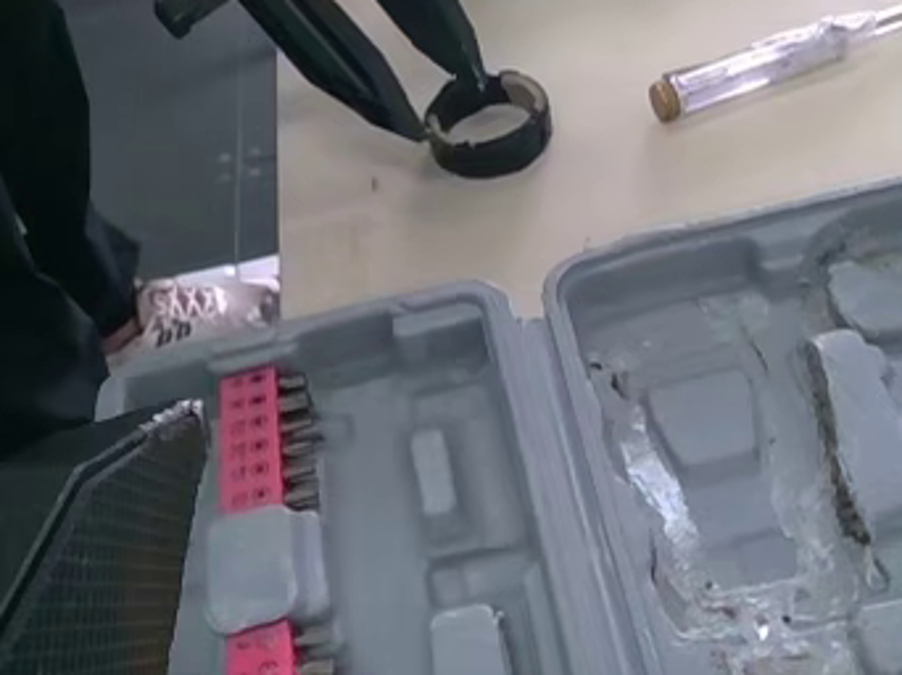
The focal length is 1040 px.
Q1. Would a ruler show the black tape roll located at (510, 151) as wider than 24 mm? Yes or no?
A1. Yes

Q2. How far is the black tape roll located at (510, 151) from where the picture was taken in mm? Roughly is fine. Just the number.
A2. 335

